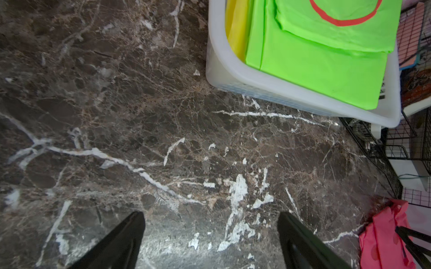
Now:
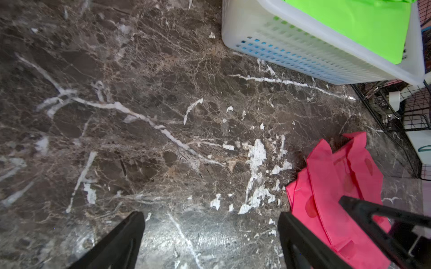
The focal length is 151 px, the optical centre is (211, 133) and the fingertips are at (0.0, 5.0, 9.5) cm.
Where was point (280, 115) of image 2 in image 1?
[263, 149]
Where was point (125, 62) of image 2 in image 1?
[104, 106]
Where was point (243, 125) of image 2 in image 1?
[225, 161]
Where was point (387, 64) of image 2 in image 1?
[360, 114]
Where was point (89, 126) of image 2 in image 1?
[64, 174]
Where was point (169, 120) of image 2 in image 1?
[149, 163]
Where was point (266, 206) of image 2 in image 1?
[245, 241]
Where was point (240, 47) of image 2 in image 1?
[223, 87]
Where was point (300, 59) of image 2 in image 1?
[281, 99]
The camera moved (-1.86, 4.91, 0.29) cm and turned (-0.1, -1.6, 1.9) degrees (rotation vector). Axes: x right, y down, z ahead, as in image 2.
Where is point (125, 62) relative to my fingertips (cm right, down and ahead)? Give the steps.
Same point in image 1: (104, 106)
Lens distortion: small
With the camera's turn undone = (104, 106) rotated by (0.1, 1.6, -1.9) degrees = (109, 110)
Disparity in y = 110 − 62 = 48 px
Pixels from centre = 110 − 133 = -23 px
Depth = (focal length × move down − pixels from centre × move ahead) / disparity = (151 × 4.91 − (-23) × 0.29) / 48 = (741.41 − (-6.67)) / 48 = 748.08 / 48 = 15.6 cm
Right of the camera ≈ -9.0 cm
Down from the camera ≈ -6.9 cm
From the fingertips = (right, down, depth) − fingertips = (-9.0, -6.9, 15.6) − (0.0, 5.0, 9.5) = (-9.0, -11.9, 6.1) cm
Between the fingers? no
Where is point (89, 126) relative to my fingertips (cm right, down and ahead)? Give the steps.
Same point in image 1: (64, 174)
Lens distortion: small
With the camera's turn undone = (64, 174) rotated by (0.1, 1.6, -1.9) degrees = (73, 177)
Disparity in y = 177 − 126 = 51 px
Pixels from centre = 177 − 133 = 44 px
Depth = (focal length × move down − pixels from centre × move ahead) / disparity = (151 × 4.91 − 44 × 0.29) / 51 = (741.41 − 12.76) / 51 = 728.65 / 51 = 14.3 cm
Right of the camera = (x − centre x) × depth / focal length = (89 − 211) × 14.3 / 151 = -11.6 cm
Down from the camera = (y − centre y) × depth / focal length = (126 − 133) × 14.3 / 151 = -0.7 cm
From the fingertips = (right, down, depth) − fingertips = (-11.6, -0.7, 14.3) − (0.0, 5.0, 9.5) = (-11.6, -5.7, 4.8) cm
Between the fingers? no
